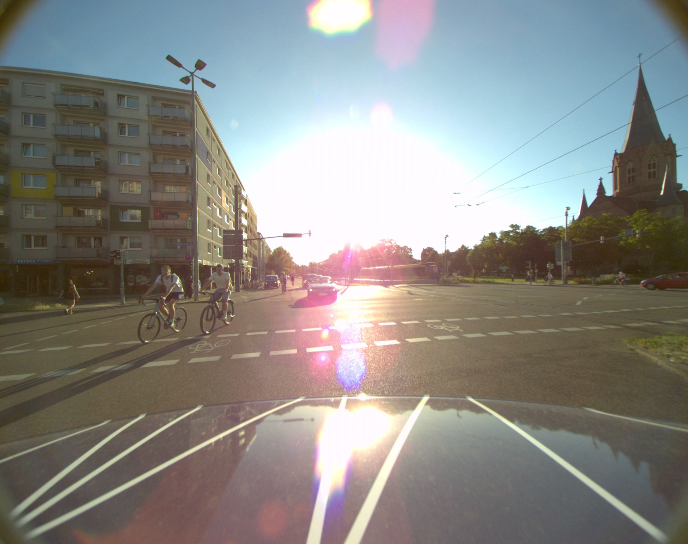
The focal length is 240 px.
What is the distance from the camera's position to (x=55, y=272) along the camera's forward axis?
2536 centimetres

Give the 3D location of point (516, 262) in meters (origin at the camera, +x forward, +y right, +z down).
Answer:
(75.08, 53.21, -3.92)

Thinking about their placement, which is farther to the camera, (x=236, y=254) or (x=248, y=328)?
(x=236, y=254)

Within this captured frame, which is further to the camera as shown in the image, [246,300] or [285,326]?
[246,300]

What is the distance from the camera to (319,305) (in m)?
12.5

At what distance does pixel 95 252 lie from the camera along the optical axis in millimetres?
22446

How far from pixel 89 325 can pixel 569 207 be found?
5688 cm

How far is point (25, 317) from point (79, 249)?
50.7 ft

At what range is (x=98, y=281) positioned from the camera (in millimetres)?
25896

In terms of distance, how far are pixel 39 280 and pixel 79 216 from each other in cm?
1470

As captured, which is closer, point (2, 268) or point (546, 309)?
point (546, 309)

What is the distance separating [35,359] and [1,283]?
3827cm

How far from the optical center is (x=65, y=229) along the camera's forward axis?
22161 mm

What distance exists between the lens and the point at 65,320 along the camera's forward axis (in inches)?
391

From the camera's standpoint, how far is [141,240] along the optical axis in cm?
2413

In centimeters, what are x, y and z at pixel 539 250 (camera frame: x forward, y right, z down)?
(6955, 5585, -683)

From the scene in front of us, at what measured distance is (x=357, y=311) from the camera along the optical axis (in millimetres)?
10141

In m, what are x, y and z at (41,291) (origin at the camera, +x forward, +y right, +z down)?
(24.36, -30.69, 1.70)

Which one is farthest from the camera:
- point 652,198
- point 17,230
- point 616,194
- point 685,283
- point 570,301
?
point 616,194

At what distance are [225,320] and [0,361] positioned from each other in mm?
4284

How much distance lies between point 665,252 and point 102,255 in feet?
281

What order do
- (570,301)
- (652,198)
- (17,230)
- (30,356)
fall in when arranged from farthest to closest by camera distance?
1. (652,198)
2. (17,230)
3. (570,301)
4. (30,356)

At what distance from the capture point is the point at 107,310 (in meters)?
12.5
